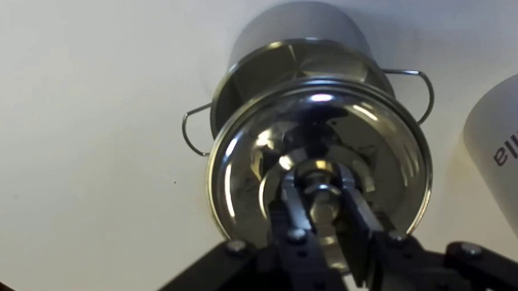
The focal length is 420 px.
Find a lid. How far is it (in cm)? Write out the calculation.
Pixel: (330, 120)
Edge pixels: (208, 168), (428, 149)
Size in pixels = √((428 - 208)² + (168 - 149)²) = 221 px
Real size ≈ 9.7 cm
Distance = focal length · real size / size in pixels = 420 · 9.7 / 221 = 18.4 cm
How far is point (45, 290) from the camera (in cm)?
45.4
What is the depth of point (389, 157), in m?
0.184
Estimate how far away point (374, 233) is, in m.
0.136
